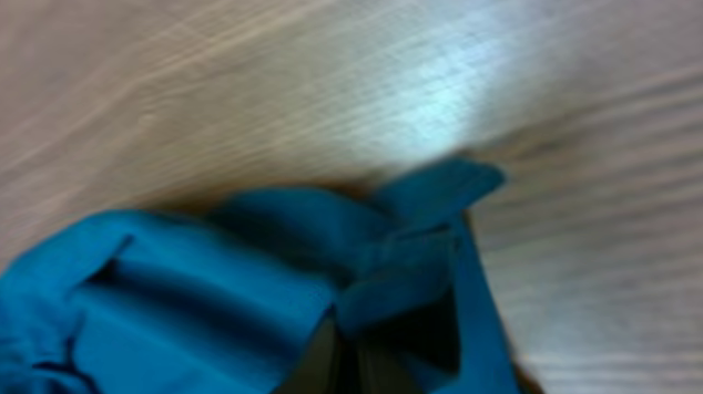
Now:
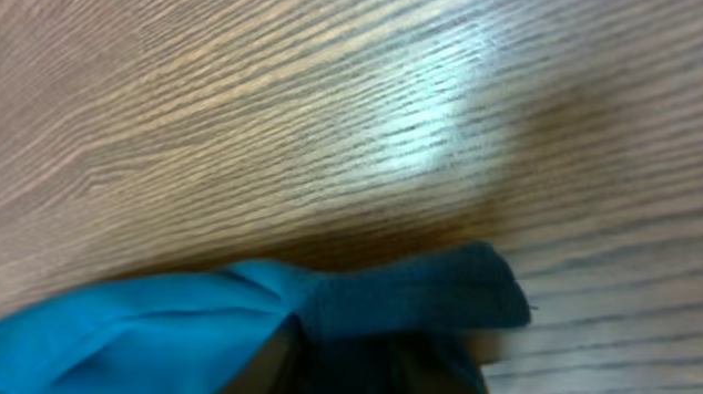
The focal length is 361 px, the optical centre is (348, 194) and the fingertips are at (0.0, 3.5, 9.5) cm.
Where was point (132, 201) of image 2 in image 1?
[179, 126]
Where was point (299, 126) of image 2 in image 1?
[329, 49]
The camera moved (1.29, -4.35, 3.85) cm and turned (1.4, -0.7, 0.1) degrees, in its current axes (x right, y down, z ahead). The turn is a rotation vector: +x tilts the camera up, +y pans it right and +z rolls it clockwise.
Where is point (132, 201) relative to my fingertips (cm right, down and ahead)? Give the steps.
Same point in image 1: (179, 126)
Lens distortion: small
Corrected for the turn = (179, 126) rotated by (-1.4, 0.7, -0.1) degrees = (185, 136)
Parallax in y = 136 − 201 = -65 px
Pixels from centre = 136 − 194 = -58 px
Depth = (focal length × move down − pixels from centre × move ahead) / parallax = (361 × (-4.35) − (-58) × 3.85) / (-65) = (-1570.35 − (-223.3)) / (-65) = -1347.05 / (-65) = 20.7 cm
Right of the camera ≈ -12.5 cm
Down from the camera ≈ 0.4 cm
From the fingertips = (right, down, depth) − fingertips = (-12.5, 0.4, 20.7) − (0.0, 3.5, 9.5) = (-12.5, -3.1, 11.2) cm
Is that point where the fingertips would close? no
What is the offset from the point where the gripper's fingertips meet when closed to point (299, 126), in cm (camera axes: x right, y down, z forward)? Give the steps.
Same point in image 1: (329, 49)
Lens distortion: small
Corrected for the turn = (329, 49) rotated by (-1.4, 0.7, -0.1) degrees = (333, 59)
Parallax in y = 59 − 126 = -67 px
Pixels from centre = 59 − 194 = -135 px
Depth = (focal length × move down − pixels from centre × move ahead) / parallax = (361 × (-4.35) − (-135) × 3.85) / (-67) = (-1570.35 − (-519.75)) / (-67) = -1050.6 / (-67) = 15.7 cm
Right of the camera = (x − centre x) × depth / focal length = (299 − 348) × 15.7 / 361 = -2.1 cm
Down from the camera = (y − centre y) × depth / focal length = (126 − 194) × 15.7 / 361 = -3.0 cm
From the fingertips = (right, down, depth) − fingertips = (-2.1, -3.0, 15.7) − (0.0, 3.5, 9.5) = (-2.1, -6.5, 6.2) cm
Is that point where the fingertips would close? no
